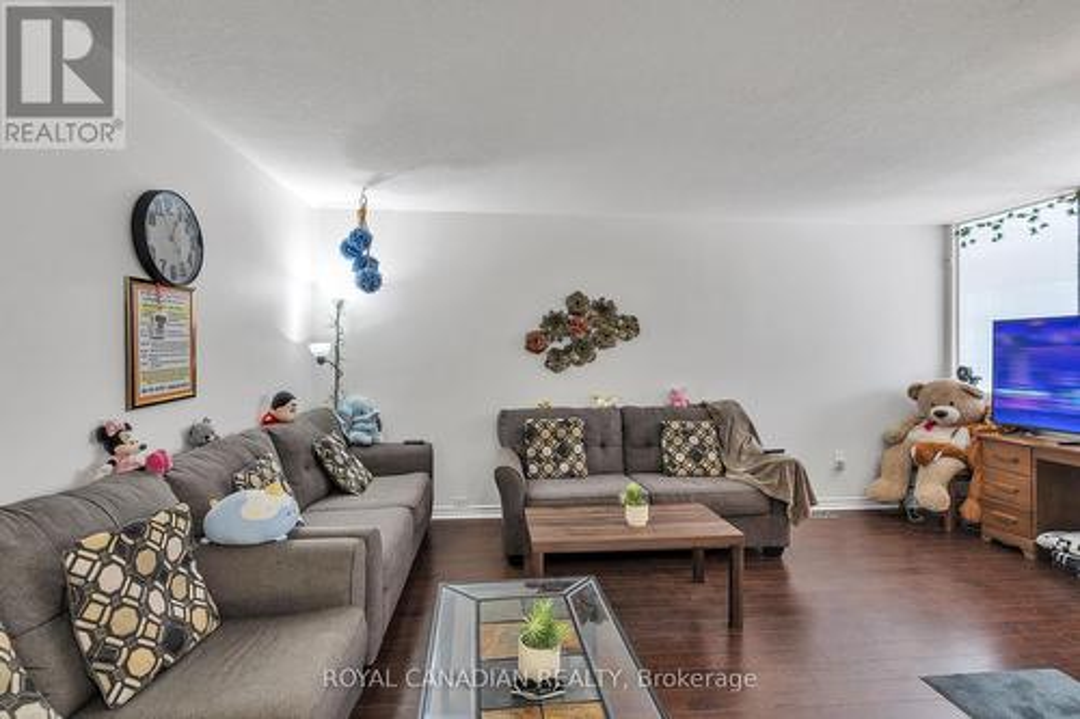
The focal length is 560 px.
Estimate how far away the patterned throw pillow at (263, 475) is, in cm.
254.0
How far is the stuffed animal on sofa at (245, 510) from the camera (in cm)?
198.6
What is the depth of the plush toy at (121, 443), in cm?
204.7
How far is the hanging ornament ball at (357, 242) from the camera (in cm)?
401.2
